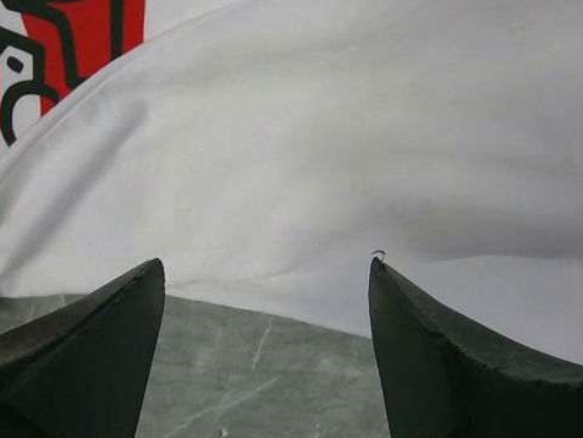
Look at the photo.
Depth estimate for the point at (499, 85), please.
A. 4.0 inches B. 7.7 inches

B.

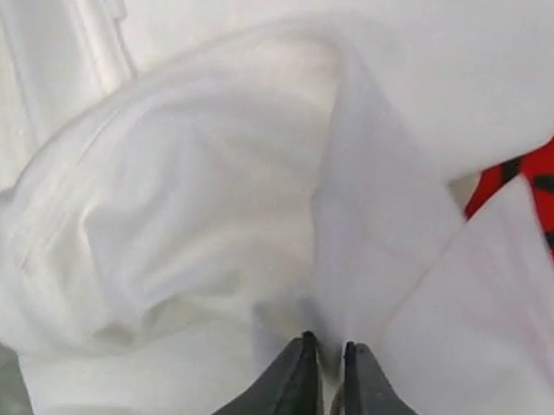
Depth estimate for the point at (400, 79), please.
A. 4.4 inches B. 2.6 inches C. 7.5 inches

C.

